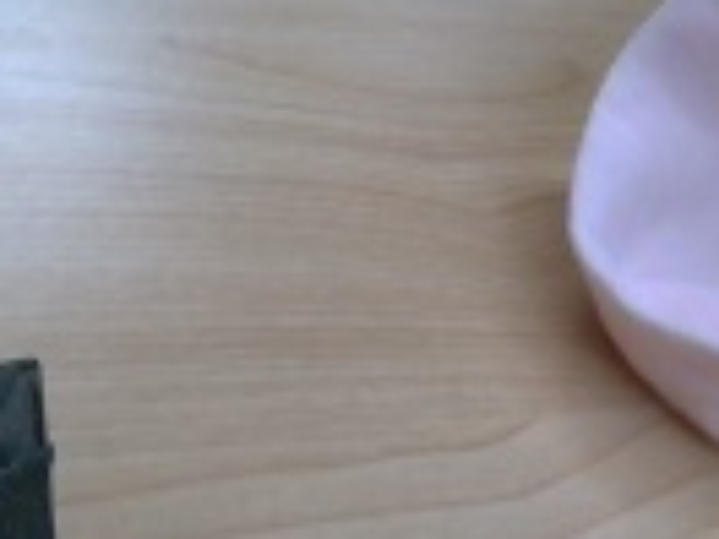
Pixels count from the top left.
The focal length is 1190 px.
### Check if the spot at 482,367 is closer to camera than the spot at 133,536.
nope

### depth from camera for the spot at 307,323
Give it in millimeters.
186 millimeters

### the depth at the spot at 122,536 (millimeters)?
146 millimeters

